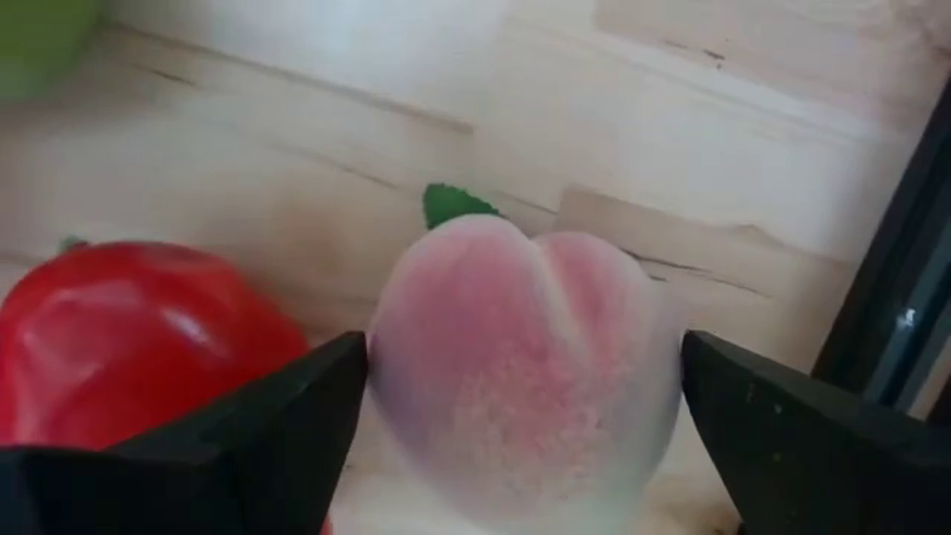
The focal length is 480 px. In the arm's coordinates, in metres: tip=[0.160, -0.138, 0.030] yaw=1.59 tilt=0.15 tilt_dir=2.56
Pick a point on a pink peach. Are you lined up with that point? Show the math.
Pink peach: at (519, 357)
Where the gripper would land: (523, 351)
Error right in the picture ≈ -0.002 m
Error up in the picture ≈ 0.002 m
Picture right, in the arm's axes = (cos(yaw), sin(yaw)) = (cos(1.59), sin(1.59)) = (-0.019, 1.000)
Picture up, in the arm's axes = (-sin(yaw), cos(yaw)) = (-1.000, -0.019)
Move = error right · picture right + error up · picture up = -0.002 · (-0.019, 1.000) + 0.002 · (-1.000, -0.019) = (-0.002, -0.002) m
Target = tip + move = (0.160, -0.138) + (-0.002, -0.002) = (0.158, -0.140) m
Distance to move = √((-0.002)² + (-0.002)²) = 0.003 m
Lined up (within 0.02 m)? 0.003 < 0.02, so yes
